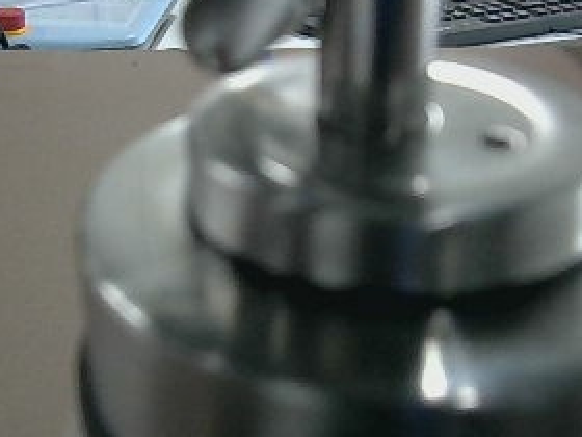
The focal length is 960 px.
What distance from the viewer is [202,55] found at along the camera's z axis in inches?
6.96

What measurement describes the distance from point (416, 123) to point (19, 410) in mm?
182

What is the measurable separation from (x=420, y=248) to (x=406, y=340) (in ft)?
0.057

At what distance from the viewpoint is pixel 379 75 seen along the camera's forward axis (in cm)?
19.4

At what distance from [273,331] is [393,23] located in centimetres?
6.4

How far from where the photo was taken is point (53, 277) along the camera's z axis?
389 mm

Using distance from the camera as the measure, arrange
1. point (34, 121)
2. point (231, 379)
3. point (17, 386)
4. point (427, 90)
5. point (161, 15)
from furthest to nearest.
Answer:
point (161, 15) → point (34, 121) → point (17, 386) → point (427, 90) → point (231, 379)

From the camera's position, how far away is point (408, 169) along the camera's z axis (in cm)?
19.6

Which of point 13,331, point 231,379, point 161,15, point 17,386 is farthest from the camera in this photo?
point 161,15

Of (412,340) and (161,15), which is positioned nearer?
(412,340)

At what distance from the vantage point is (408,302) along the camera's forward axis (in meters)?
0.185

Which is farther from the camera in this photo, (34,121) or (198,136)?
(34,121)

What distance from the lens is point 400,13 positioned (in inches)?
7.39

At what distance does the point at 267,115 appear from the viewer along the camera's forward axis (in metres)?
0.212

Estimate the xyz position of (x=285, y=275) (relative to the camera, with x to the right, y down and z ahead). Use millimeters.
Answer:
(-1, 11, 191)

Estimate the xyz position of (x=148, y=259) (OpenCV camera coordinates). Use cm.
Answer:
(-3.0, 0.9, 20.2)

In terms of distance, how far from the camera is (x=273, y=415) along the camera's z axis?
17.5 cm

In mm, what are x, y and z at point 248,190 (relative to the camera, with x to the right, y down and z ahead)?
(-9, -6, 192)

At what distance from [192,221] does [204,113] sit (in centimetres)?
2.6

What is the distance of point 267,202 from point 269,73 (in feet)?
0.154

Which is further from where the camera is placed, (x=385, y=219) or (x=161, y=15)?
(x=161, y=15)

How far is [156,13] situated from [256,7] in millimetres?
819

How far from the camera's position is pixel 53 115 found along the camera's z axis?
54.0cm
